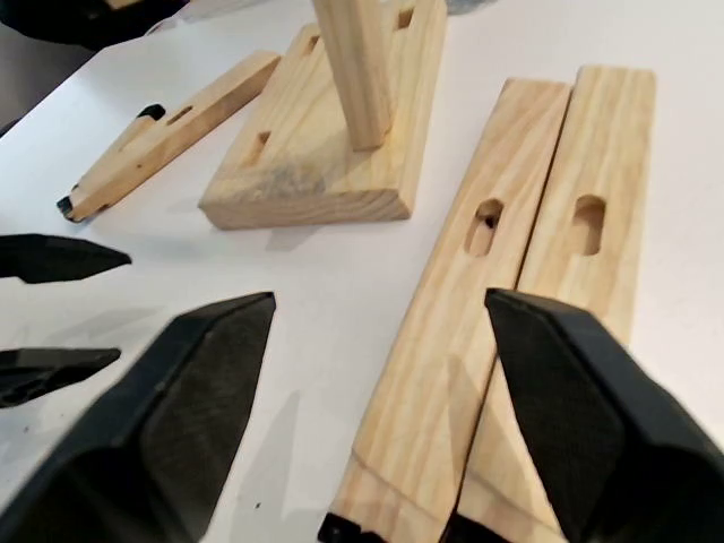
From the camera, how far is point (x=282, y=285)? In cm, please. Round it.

The camera is 19 centimeters from point (x=282, y=285).

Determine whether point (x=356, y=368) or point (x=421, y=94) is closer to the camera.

Point (x=356, y=368) is closest.

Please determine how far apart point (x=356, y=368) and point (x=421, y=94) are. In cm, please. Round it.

roughly 17 centimeters

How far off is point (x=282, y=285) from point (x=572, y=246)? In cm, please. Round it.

About 14 centimeters, straight-line.

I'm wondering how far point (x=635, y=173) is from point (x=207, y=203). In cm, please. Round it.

Somewhere around 23 centimeters.

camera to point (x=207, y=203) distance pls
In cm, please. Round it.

Roughly 22 centimeters from the viewpoint.

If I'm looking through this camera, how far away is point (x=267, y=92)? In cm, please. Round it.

28 centimeters.

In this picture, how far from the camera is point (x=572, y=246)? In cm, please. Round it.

It's 13 centimeters away.

